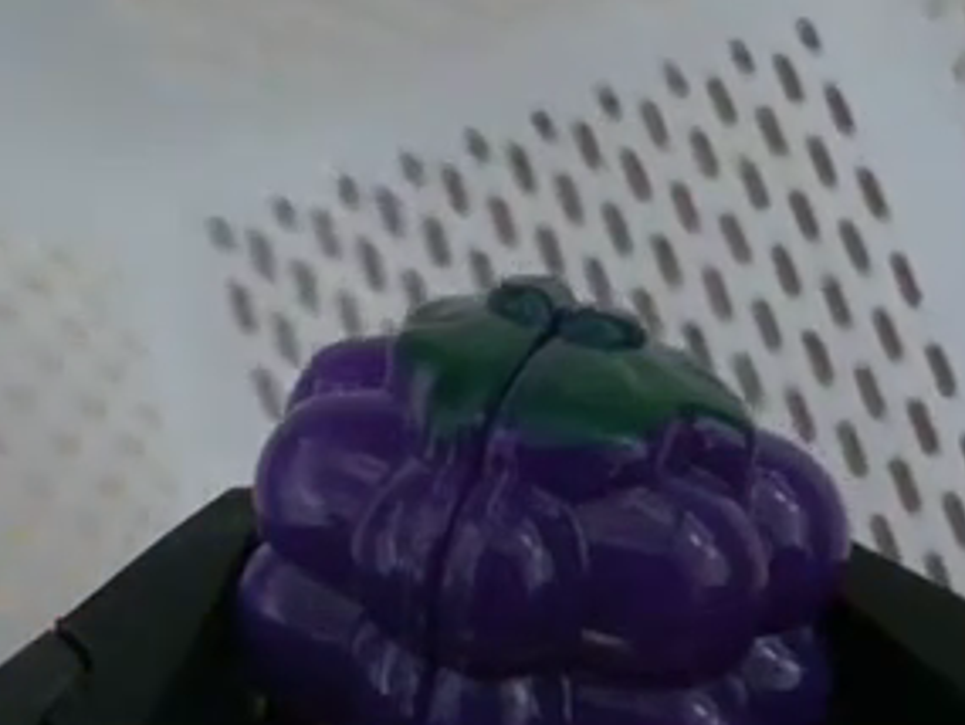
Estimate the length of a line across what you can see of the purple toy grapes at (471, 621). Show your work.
Actual span: about 4.2 cm
Edges: (238, 621), (817, 621)
Span in the image = 817 - 238 = 579 px
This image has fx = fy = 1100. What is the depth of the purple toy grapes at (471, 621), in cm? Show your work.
Distance from the camera = focal length * actual span / span in the image = 1100 * 4.2 / 579 = 8.0 cm
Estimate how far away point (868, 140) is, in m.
0.17
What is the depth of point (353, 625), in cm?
7.8
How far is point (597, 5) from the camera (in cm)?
16.9
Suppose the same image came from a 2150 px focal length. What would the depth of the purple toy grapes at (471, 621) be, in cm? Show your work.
Distance from the camera = focal length * actual span / span in the image = 2150 * 4.2 / 579 = 15.6 cm
